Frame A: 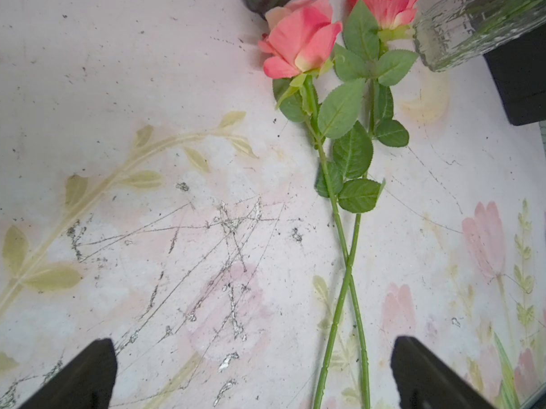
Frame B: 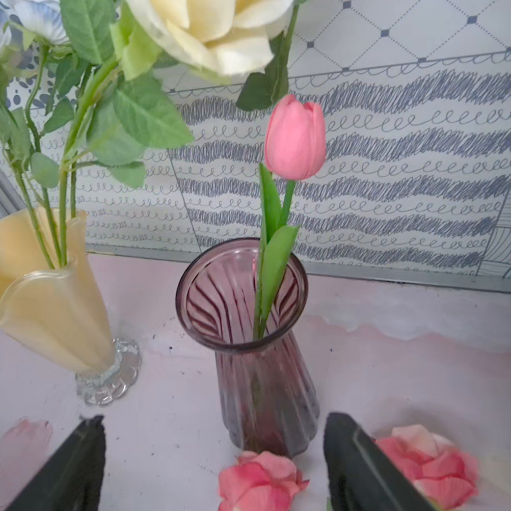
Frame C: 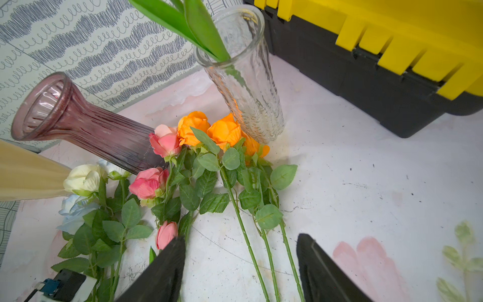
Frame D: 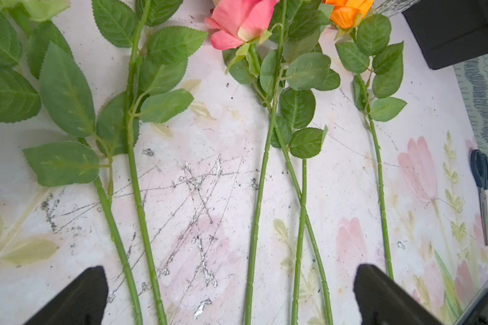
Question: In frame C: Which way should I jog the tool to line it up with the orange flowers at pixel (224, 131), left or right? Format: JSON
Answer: {"answer": "left"}

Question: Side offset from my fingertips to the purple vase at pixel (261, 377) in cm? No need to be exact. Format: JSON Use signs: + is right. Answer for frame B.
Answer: {"right_cm": 4}

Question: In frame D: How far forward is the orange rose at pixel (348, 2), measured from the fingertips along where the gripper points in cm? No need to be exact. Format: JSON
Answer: {"answer_cm": 32}

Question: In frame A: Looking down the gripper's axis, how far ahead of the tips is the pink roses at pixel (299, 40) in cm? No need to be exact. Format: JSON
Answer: {"answer_cm": 20}

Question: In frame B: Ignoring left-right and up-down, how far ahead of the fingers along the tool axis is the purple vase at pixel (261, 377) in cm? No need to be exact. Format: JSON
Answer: {"answer_cm": 13}

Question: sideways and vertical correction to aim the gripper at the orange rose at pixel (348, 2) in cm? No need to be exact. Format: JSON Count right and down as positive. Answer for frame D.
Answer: {"right_cm": 16, "down_cm": -7}

